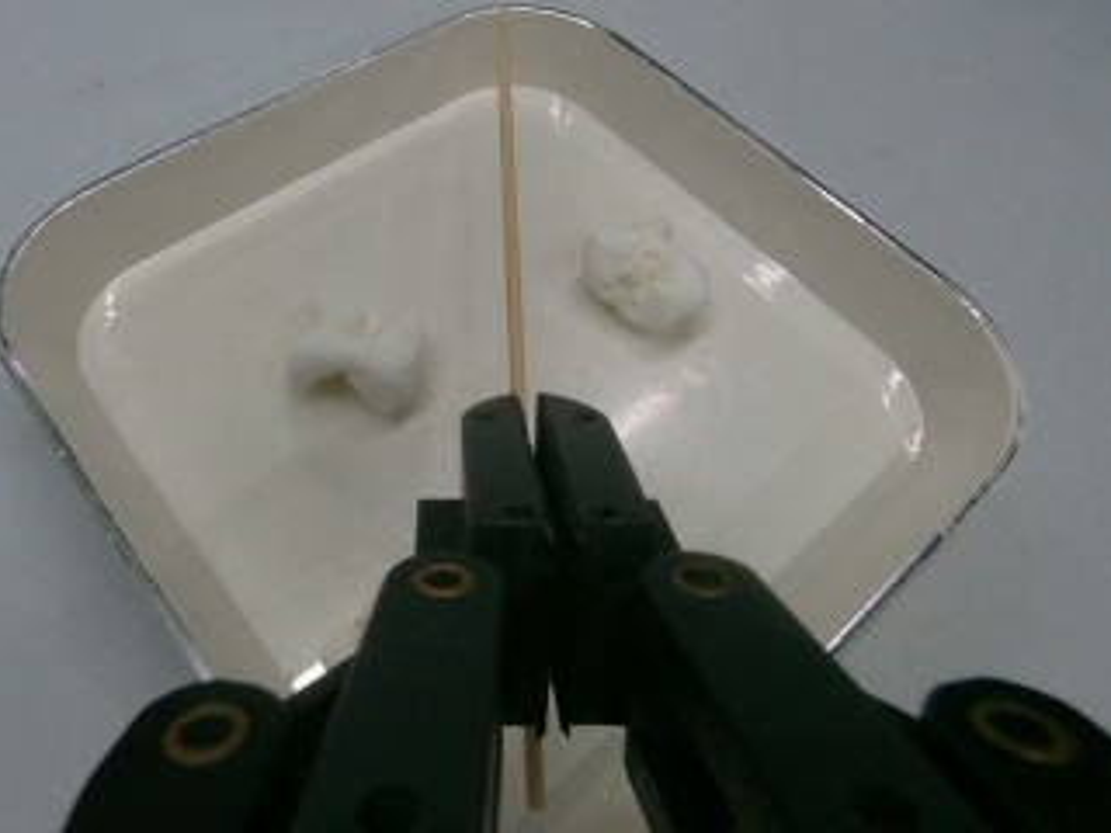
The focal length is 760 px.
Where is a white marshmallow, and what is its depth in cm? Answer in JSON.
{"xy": [647, 282], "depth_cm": 15.0}
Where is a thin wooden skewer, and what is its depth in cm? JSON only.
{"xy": [505, 39], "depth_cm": 18.4}
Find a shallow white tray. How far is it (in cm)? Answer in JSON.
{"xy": [817, 414], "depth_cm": 15.1}
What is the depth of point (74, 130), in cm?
18.2
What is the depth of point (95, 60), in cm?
19.4
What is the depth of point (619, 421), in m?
0.15
